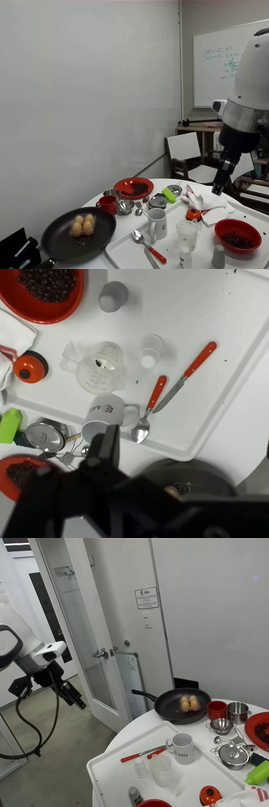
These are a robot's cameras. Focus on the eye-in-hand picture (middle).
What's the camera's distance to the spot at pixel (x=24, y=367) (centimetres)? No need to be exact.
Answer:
~58 cm
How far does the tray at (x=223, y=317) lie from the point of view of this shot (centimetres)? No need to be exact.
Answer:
~49 cm
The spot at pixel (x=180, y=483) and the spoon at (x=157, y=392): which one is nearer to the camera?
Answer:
The spoon at (x=157, y=392)
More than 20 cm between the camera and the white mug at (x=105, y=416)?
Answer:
Yes
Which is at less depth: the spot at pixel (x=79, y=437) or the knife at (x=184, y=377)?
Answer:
The knife at (x=184, y=377)
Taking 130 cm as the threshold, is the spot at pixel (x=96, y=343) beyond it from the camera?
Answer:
No
